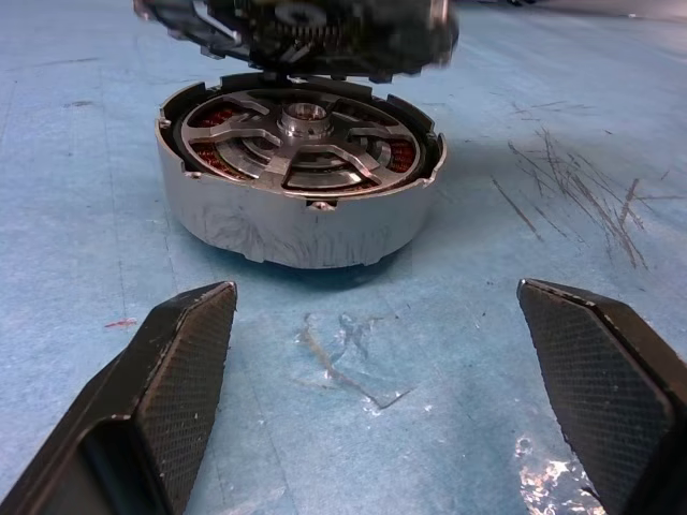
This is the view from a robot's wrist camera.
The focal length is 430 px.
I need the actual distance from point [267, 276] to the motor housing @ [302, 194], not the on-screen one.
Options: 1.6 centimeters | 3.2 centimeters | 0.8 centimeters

3.2 centimeters

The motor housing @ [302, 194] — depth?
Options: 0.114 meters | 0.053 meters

0.114 meters

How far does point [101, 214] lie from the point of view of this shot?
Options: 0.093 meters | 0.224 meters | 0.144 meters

0.144 meters

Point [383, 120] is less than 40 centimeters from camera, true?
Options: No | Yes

Yes

